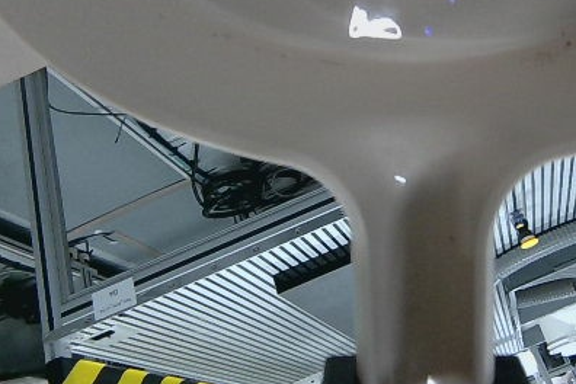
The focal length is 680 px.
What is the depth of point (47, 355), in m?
1.16
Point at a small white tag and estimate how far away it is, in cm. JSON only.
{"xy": [117, 297], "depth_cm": 114.7}
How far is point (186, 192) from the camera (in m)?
2.39
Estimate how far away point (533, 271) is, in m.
1.65
